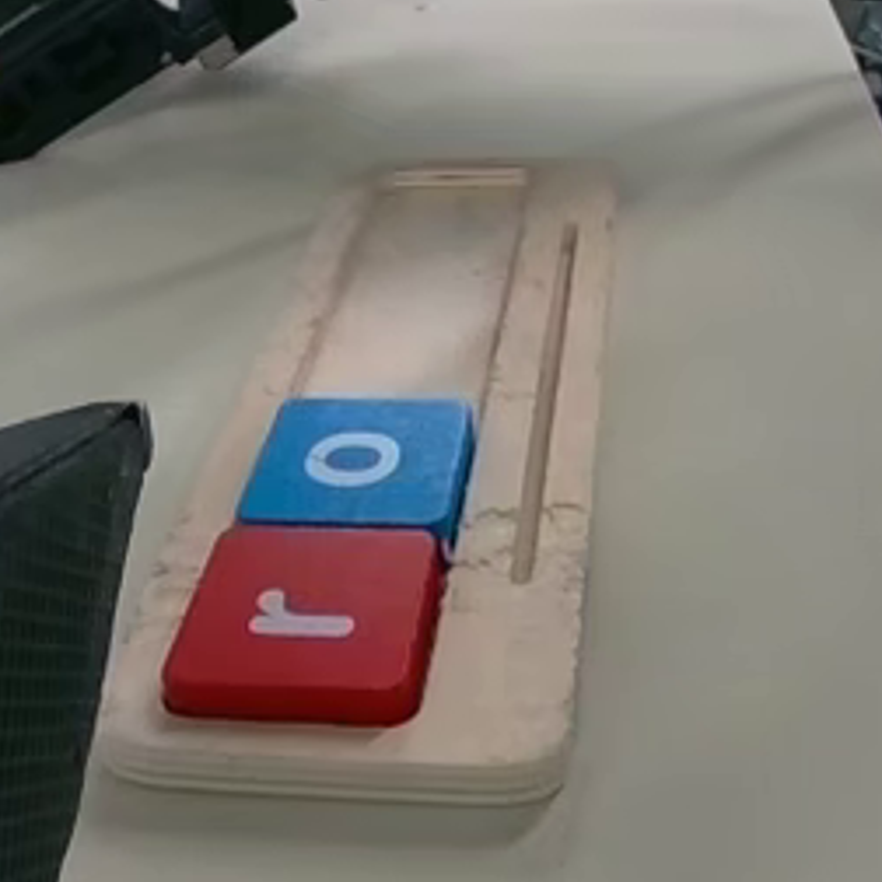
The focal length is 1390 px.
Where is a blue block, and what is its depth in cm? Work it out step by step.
Pixel: (348, 460)
Edge pixels: (265, 454), (467, 472)
Size in pixels = √((467 - 265)² + (472 - 454)²) = 203 px
Actual size ≈ 3.0 cm
Distance = focal length · actual size / size in pixels = 1390 · 3.0 / 203 = 20.5 cm
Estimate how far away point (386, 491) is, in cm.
19.3
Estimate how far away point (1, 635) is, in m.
0.073
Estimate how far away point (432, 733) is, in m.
0.162
